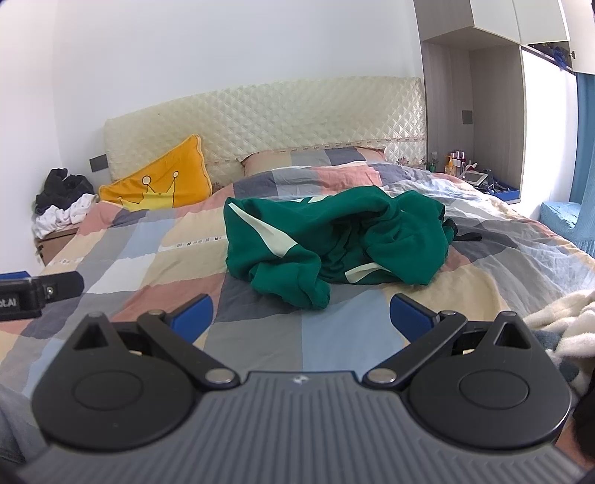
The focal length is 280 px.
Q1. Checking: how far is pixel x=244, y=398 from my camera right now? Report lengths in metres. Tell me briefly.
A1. Seen from the camera, pixel x=244, y=398 lies at a depth of 0.048 m.

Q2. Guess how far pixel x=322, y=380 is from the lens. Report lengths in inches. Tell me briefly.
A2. Along the camera's viewing axis, pixel x=322, y=380 is 2.1 in out.

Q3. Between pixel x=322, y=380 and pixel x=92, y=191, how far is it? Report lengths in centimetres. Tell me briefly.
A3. The distance of pixel x=92, y=191 from pixel x=322, y=380 is about 183.9 cm.

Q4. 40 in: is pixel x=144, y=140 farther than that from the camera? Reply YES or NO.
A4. YES.

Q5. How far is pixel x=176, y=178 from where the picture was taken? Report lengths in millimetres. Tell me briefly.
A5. Pixel x=176, y=178 appears at a camera distance of 1158 mm.

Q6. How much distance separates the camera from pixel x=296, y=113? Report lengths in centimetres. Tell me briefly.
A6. Relative to the camera, pixel x=296, y=113 sits at a depth of 128.3 cm.

